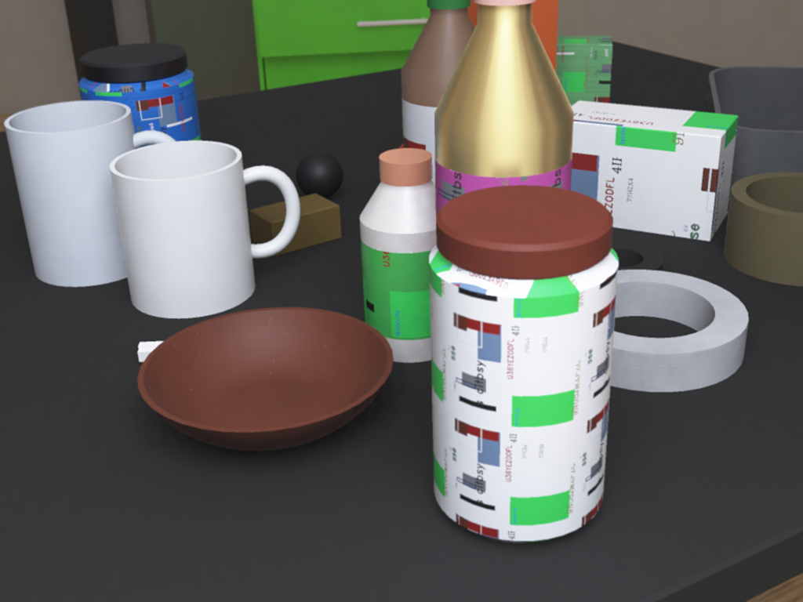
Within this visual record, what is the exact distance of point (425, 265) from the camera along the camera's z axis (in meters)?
0.575

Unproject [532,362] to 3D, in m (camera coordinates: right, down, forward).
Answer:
(0.052, 0.024, 0.403)

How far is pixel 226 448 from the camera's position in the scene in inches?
20.64

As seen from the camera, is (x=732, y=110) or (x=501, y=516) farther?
(x=732, y=110)

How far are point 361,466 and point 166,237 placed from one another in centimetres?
22.2

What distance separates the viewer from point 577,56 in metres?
0.955

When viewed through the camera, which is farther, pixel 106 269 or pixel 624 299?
pixel 106 269

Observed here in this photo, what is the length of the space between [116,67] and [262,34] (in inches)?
65.40

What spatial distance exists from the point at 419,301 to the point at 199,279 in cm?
15.8

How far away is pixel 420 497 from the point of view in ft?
1.580

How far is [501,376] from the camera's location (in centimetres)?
40.8

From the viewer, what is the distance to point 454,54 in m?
0.685

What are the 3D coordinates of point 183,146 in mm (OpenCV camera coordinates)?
(-150, -106, 697)

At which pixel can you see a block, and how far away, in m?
(310,227), 0.760 m

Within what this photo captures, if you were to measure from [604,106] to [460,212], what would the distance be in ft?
1.372

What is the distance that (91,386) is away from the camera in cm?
58.6

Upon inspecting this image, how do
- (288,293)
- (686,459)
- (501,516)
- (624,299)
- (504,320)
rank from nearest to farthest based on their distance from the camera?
(504,320) → (501,516) → (686,459) → (624,299) → (288,293)

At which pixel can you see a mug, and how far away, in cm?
[73,186], 68.3 cm

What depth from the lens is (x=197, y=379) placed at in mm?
566
